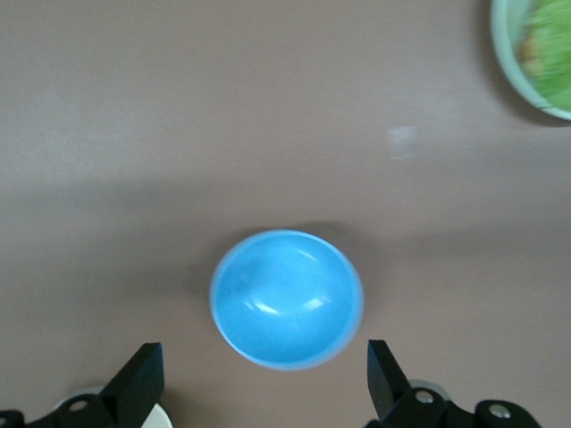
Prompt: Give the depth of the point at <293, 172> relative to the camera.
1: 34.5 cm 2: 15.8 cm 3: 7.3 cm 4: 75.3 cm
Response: 1

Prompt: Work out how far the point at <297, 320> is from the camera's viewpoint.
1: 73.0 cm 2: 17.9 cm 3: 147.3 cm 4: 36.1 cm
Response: 4

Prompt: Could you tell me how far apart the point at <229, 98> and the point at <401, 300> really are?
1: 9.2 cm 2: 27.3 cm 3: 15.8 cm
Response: 2

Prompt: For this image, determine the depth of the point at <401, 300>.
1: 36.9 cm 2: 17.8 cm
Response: 1

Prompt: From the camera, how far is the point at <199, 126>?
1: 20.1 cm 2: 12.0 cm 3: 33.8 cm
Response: 3

